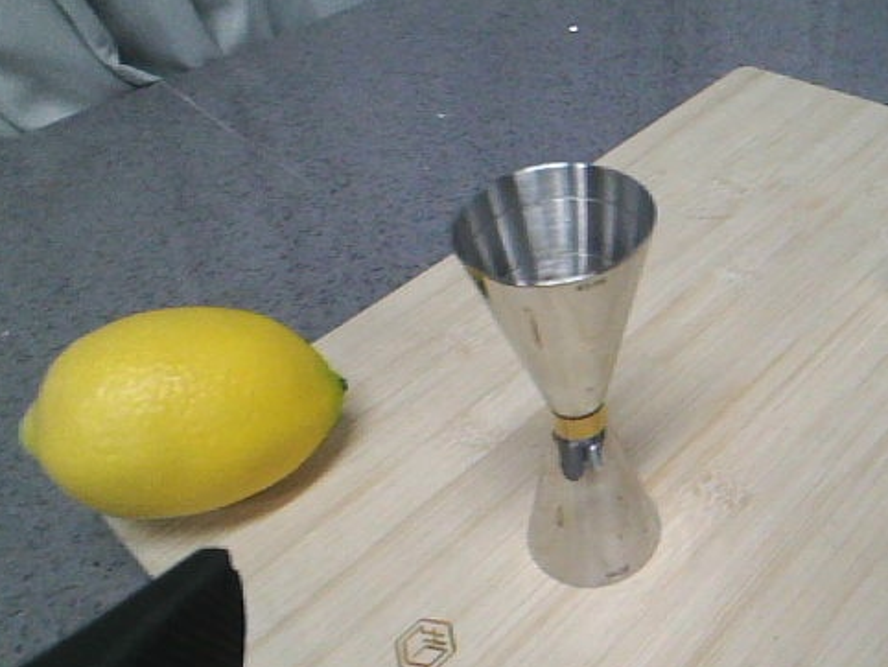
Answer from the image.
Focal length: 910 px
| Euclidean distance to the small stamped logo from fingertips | 15.4 cm |
